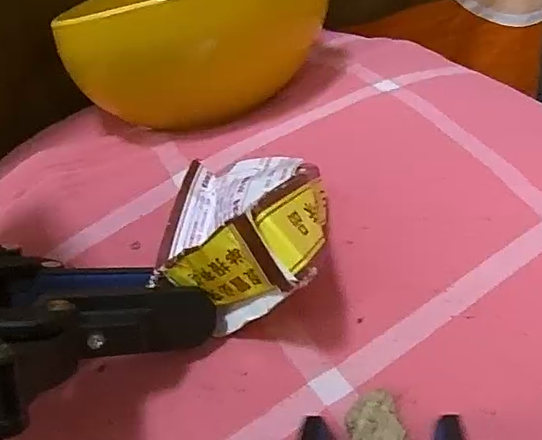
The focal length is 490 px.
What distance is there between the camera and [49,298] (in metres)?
0.118

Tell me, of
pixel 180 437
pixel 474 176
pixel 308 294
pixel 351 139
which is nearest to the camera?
pixel 180 437

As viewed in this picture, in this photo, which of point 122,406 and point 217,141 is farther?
point 217,141

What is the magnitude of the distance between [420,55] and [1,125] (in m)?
0.243

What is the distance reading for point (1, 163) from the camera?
0.255 metres

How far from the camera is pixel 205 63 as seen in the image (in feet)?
0.636

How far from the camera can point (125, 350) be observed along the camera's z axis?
0.122 meters

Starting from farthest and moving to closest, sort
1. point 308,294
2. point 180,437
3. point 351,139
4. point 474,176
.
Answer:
point 351,139, point 474,176, point 308,294, point 180,437

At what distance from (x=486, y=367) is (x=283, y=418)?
0.059 m

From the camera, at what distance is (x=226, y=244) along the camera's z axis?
0.411 feet

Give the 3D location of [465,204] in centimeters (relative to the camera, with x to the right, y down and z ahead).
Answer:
(6.9, -0.7, 16.6)

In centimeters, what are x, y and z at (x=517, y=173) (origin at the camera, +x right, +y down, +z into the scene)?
(9.5, -2.1, 17.3)

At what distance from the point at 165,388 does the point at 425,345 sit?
0.078 m

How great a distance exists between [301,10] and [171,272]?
12.7cm

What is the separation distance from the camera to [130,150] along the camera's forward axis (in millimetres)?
221

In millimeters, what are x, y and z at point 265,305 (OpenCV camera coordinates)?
(-2, 23, 131)

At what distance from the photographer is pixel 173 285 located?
141mm

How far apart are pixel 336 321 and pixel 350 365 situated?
0.051 feet

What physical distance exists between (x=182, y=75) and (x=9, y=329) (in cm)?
13.0

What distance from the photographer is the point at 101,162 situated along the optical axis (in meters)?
0.217

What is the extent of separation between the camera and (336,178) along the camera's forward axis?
7.23 inches

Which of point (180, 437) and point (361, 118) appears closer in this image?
point (180, 437)

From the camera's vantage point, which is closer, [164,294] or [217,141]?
[164,294]
